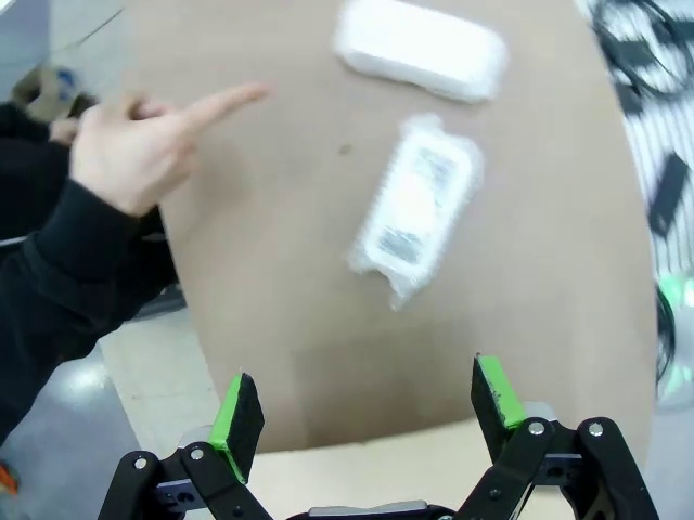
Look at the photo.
Point column 333, row 25 appears at a camera distance of 40.2 centimeters.
Point column 307, row 25 sits 40.5 centimeters from the camera.
The distance from point column 307, row 25 to point column 522, row 475 is 47.6 centimeters.
Between point column 104, row 60 and point column 522, row 475, the one closer to the camera is point column 522, row 475.
Looking through the camera, point column 269, row 232 is about 44.3 centimeters away.
From the viewpoint of this photo, point column 583, row 442 is 8.2 centimeters away.
